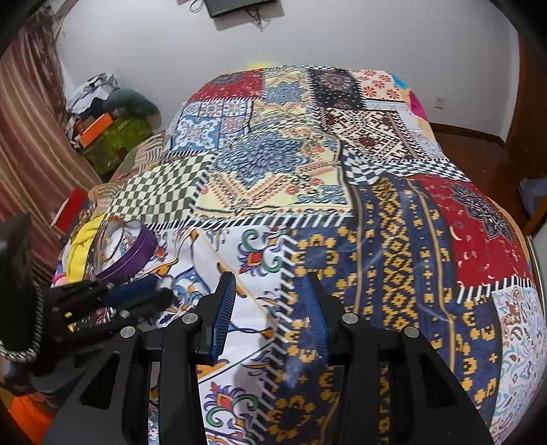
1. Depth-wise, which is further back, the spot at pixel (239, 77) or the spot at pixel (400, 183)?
spot at pixel (239, 77)
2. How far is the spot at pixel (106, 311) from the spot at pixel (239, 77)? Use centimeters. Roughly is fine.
70
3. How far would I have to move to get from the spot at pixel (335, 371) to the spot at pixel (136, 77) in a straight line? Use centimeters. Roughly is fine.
185
